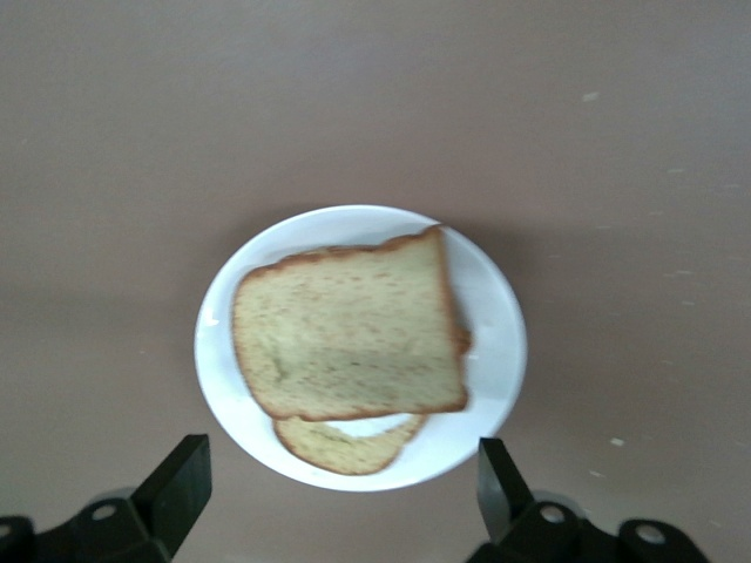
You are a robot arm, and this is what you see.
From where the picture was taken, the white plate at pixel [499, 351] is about 31 centimeters away.
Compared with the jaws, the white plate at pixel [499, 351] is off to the right.
